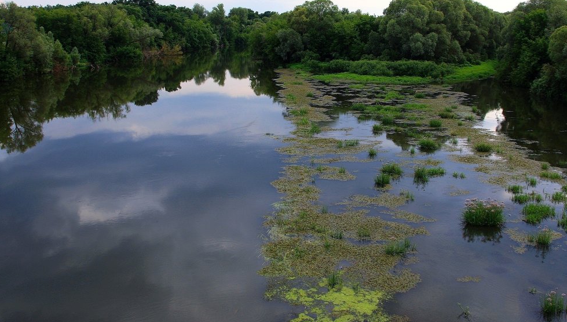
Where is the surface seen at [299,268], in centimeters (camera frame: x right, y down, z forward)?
(41, 278, 1162)

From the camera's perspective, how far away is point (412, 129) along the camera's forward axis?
27417 mm

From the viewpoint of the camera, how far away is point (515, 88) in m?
50.1

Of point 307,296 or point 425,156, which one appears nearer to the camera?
point 307,296

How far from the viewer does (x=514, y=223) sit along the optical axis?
1414cm

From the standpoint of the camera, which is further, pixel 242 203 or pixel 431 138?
pixel 431 138

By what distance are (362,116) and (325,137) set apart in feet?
25.4

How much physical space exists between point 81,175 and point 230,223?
8.79 m

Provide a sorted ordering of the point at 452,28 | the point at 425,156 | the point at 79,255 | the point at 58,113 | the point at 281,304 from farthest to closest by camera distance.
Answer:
1. the point at 452,28
2. the point at 58,113
3. the point at 425,156
4. the point at 79,255
5. the point at 281,304

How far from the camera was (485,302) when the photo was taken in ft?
33.0

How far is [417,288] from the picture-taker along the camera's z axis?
10.6 meters

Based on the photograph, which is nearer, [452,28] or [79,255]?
[79,255]

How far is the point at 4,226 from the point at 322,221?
1016 cm

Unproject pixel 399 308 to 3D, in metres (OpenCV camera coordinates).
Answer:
(2.59, 3.30, 9.93)

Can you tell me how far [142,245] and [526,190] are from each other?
548 inches

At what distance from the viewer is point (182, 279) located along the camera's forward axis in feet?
37.5

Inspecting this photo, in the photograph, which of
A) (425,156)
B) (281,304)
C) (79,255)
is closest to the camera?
(281,304)

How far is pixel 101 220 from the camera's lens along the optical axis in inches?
594

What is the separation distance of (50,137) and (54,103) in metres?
13.2

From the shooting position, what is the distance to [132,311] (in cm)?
1022

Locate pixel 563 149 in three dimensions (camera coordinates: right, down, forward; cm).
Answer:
(1479, -62, 2323)

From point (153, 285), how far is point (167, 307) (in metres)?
1.08

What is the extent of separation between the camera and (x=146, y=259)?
41.0ft
